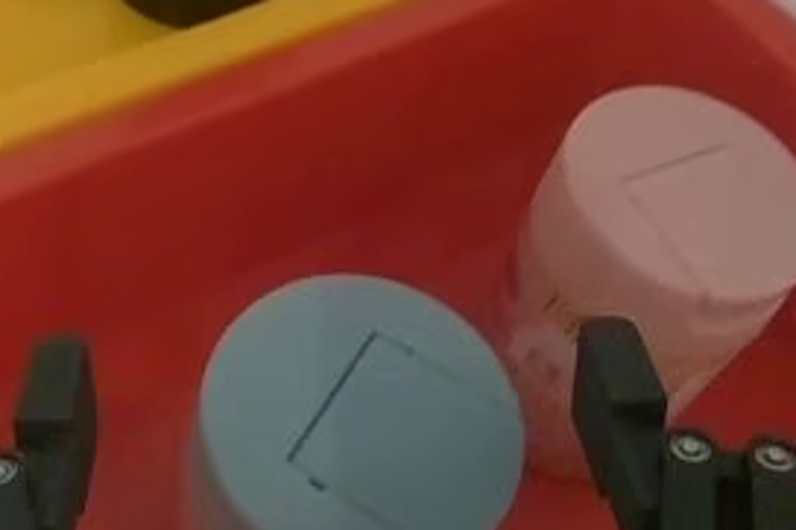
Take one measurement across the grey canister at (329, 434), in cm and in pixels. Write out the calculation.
True size ≈ 4.8 cm
Opposite edges: (197, 434), (522, 434)
Apparent size = 522 − 197 = 325 px
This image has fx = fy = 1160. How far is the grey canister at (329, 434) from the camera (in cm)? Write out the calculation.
Depth = focal length × true size ÷ apparent size = 1160 × 4.8 ÷ 325 = 17.1 cm
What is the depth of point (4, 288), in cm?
22.0
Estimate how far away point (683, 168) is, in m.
0.211
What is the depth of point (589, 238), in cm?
20.3
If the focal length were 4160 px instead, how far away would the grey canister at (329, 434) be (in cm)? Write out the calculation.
Depth = focal length × true size ÷ apparent size = 4160 × 4.8 ÷ 325 = 61.4 cm
